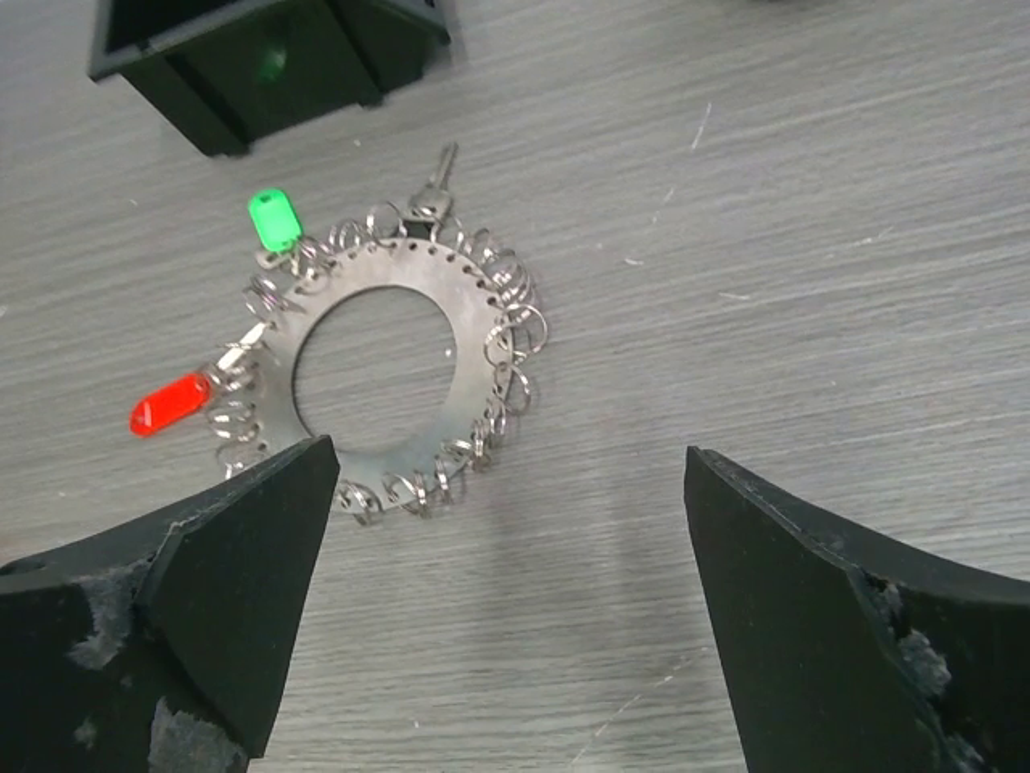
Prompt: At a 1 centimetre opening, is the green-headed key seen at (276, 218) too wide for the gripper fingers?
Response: yes

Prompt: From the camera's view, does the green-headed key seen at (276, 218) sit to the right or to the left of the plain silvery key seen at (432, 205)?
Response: left

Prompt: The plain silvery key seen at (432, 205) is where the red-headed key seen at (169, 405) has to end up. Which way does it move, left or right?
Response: right

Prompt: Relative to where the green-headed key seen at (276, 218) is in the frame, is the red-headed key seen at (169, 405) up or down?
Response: down

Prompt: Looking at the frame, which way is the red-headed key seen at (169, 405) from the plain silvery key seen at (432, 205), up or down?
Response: down

